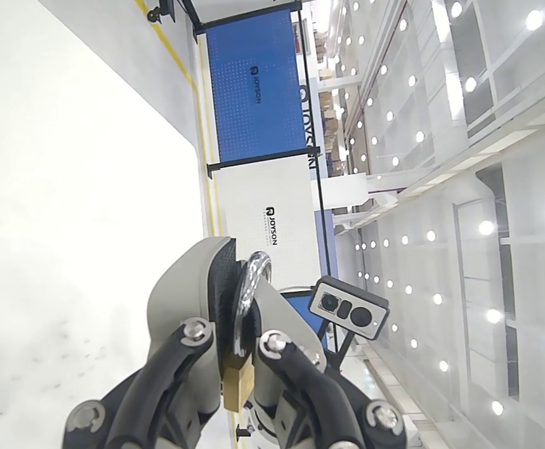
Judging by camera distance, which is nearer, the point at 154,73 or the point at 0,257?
the point at 0,257

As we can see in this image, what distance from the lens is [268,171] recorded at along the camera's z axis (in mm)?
3389

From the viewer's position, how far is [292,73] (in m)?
3.39

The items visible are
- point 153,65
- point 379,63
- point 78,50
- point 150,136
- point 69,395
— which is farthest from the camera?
point 379,63

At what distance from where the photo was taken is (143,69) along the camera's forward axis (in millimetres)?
2090

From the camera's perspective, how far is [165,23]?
2.59 meters

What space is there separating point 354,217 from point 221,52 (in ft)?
17.04

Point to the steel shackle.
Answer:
[254, 276]

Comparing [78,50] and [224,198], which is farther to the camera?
[224,198]

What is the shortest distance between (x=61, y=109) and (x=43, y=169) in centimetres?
7.0

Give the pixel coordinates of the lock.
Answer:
[238,388]

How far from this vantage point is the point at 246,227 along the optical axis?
3399 mm

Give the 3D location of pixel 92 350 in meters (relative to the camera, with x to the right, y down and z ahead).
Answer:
(-0.182, 0.126, 0.274)

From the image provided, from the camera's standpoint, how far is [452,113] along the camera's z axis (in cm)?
547.3

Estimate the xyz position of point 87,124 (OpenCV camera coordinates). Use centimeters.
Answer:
(-19.8, -10.8, 31.8)

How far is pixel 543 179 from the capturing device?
13.435 ft

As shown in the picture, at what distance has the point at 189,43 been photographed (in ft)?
10.41

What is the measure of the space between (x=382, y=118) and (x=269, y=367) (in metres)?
7.88

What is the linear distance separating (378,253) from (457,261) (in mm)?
2306
